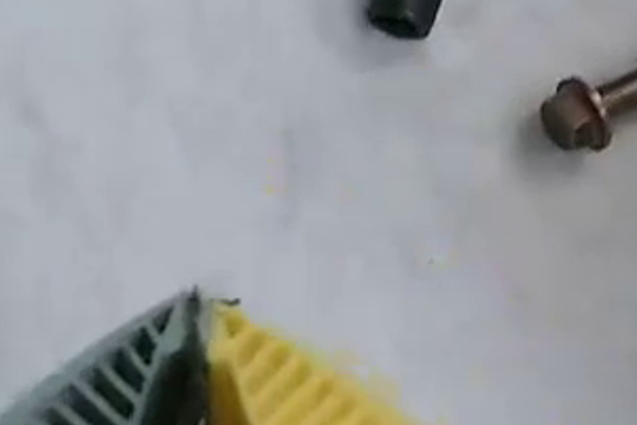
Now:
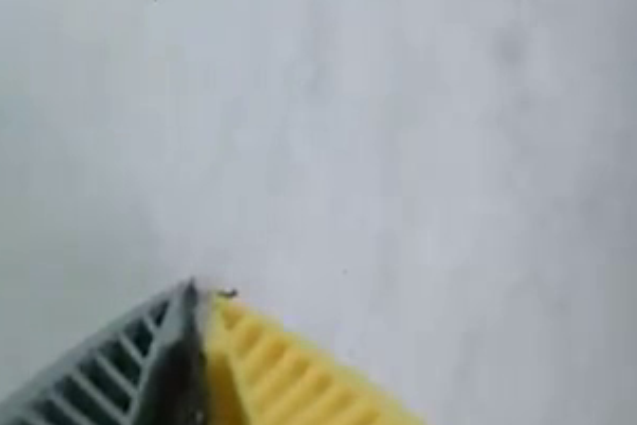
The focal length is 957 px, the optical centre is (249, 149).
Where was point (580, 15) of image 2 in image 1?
[70, 27]
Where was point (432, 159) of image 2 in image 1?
out of view
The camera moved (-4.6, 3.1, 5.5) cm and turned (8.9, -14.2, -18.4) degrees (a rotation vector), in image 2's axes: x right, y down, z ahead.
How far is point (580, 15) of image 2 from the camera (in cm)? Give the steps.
In image 1: (70, 27)
Lens distortion: small
Corrected for the turn = (70, 27) rotated by (-8.9, 14.2, 18.4) degrees = (329, 164)
Parallax in x = 329 − 580 = -251 px
Pixels from centre = 329 − 249 = 80 px
Depth = (focal length × move right − pixels from centre × move ahead) ÷ parallax = (957 × (-4.6) − 80 × 5.5) ÷ (-251) = (-4402.2 − 440) ÷ (-251) = -4842.2 ÷ (-251) = 19.3 cm
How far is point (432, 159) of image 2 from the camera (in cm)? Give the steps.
In image 1: out of view, so can't triangulate
Estimated depth ≈ 18.9 cm
